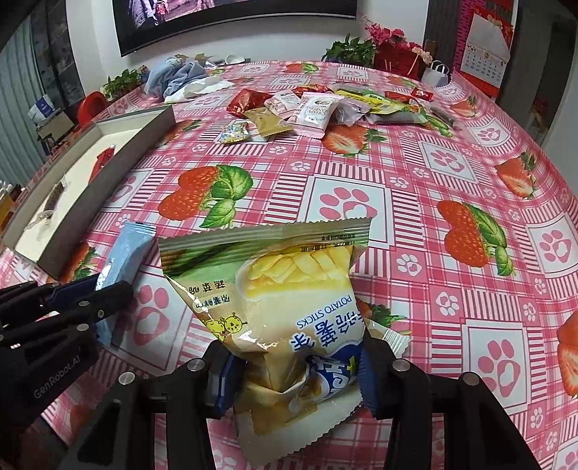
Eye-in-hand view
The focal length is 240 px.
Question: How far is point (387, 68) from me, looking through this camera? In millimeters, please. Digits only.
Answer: 1174

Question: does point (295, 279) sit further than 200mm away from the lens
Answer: no

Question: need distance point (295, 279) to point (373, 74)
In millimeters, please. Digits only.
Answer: 617

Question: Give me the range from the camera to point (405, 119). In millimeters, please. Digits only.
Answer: 295

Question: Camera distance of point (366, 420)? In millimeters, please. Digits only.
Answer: 97

